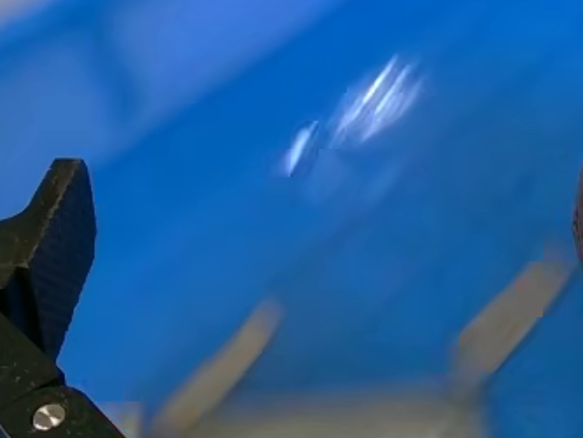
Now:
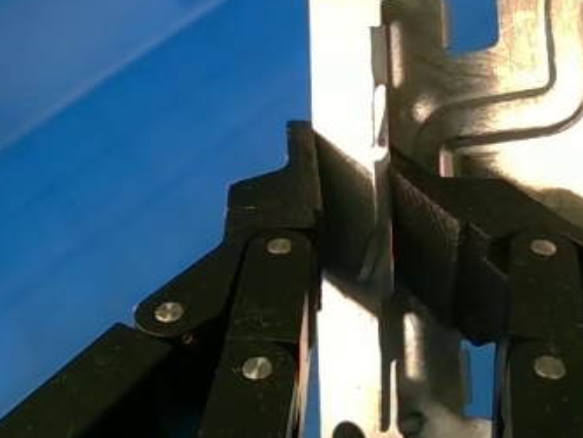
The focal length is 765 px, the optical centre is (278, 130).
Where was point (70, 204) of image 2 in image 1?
out of view
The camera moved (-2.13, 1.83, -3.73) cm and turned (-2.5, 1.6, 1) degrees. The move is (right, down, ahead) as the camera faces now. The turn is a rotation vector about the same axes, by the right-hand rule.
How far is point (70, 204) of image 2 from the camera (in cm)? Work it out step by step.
Match in image 1: out of view, so can't triangulate
Depth ≈ 33.0 cm
